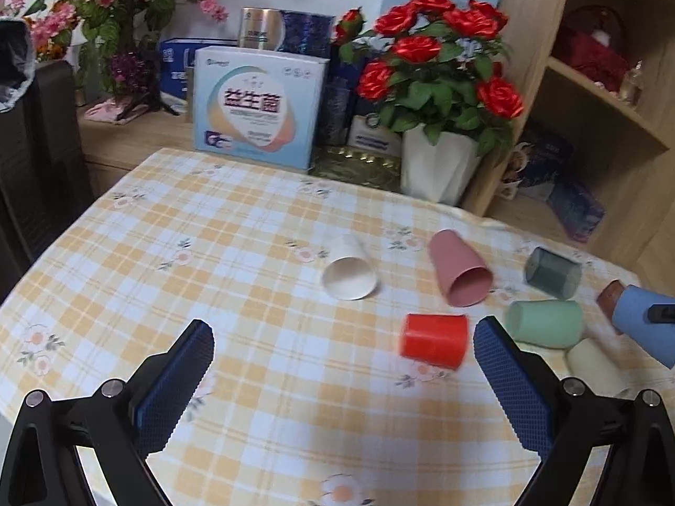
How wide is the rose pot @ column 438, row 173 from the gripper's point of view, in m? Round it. 0.14 m
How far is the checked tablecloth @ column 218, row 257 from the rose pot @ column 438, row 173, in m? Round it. 0.40 m
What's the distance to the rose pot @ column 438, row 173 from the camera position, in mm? 566 mm
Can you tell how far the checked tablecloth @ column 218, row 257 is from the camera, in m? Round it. 0.40 m
